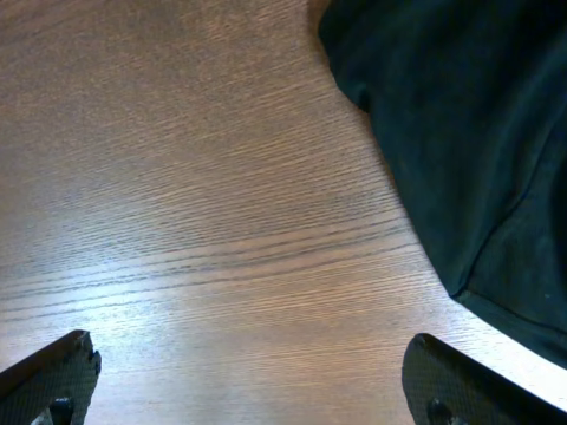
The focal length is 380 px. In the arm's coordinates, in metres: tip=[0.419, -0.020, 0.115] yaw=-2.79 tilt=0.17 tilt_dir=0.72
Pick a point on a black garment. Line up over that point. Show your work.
Black garment: pixel (487, 82)
Where the gripper would land: (288, 170)
Error right in the picture ~ 0.079 m
Error up in the picture ~ 0.050 m
Picture right, in the arm's axes = (cos(yaw), sin(yaw)) = (cos(-2.79), sin(-2.79)) = (-0.939, -0.344)
Picture up, in the arm's axes = (-sin(yaw), cos(yaw)) = (0.344, -0.939)
Move = error right * picture right + error up * picture up = 0.079 * (-0.939, -0.344) + 0.050 * (0.344, -0.939) = (-0.057, -0.074) m
New position = tip + move = (0.419, -0.020) + (-0.057, -0.074) = (0.362, -0.094) m
Length of the move = sqrt((-0.057)**2 + (-0.074)**2) = 0.093 m
Lined up to begin with (within 0.02 m)? 0.093 >= 0.02, so no
